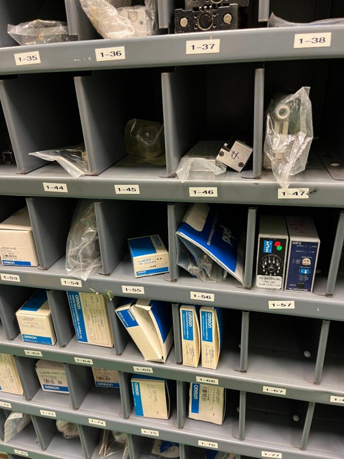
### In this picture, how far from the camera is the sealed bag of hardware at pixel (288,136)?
About 69.1 cm.

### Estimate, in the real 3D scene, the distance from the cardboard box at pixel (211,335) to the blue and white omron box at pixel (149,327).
Looks like 11.0 cm.

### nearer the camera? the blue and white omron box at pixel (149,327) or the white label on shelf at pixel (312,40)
The white label on shelf is nearer the lens.

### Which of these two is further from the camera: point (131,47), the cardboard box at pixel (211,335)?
The cardboard box at pixel (211,335) is farther.

